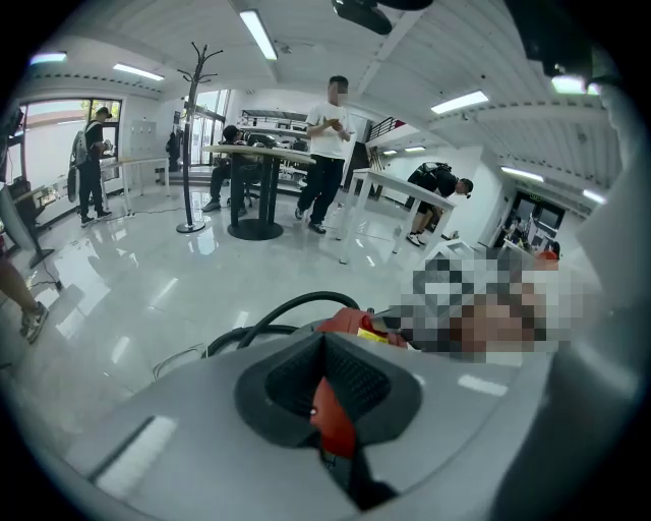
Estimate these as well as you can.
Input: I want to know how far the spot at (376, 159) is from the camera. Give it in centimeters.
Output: 545.2 cm.
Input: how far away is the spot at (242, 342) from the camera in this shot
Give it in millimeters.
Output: 498 mm.
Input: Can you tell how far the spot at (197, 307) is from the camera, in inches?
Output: 24.2 in.
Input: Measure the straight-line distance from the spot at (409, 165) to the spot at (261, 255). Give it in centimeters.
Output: 614.6 cm.
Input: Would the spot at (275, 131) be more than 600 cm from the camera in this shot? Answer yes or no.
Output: No.
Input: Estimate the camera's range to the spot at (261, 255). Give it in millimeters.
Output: 1099 mm.
